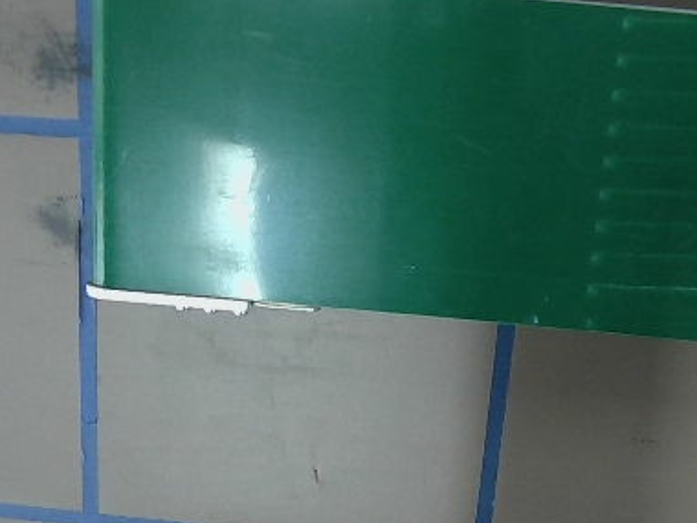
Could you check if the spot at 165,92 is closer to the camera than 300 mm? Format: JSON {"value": false}
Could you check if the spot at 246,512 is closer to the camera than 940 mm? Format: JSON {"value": true}
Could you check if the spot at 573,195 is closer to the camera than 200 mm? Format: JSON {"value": false}
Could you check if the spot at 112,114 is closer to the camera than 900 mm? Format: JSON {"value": true}
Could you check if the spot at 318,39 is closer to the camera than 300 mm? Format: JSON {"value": false}
